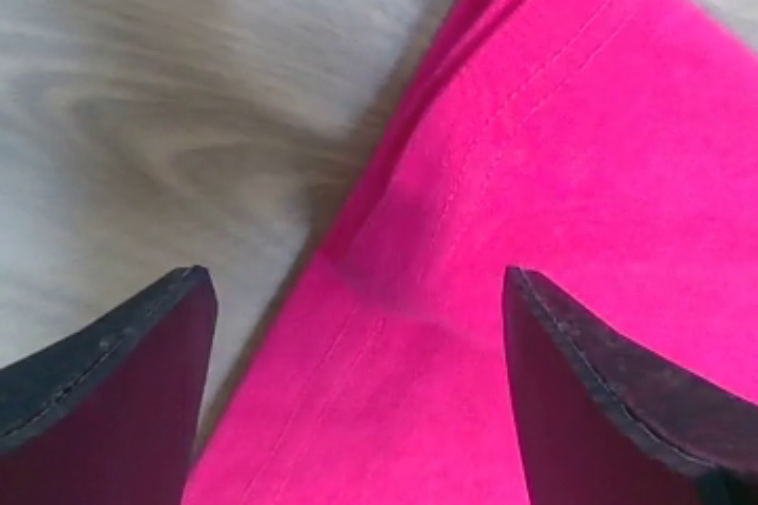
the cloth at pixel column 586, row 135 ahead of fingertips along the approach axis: 0.040 m
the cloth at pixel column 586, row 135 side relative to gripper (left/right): right
